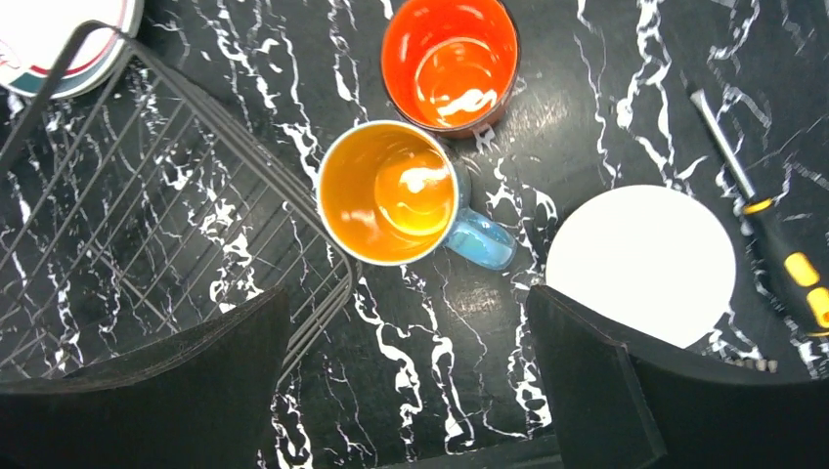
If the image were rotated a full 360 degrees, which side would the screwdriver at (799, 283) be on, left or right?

right

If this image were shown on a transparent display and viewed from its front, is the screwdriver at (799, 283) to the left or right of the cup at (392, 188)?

right

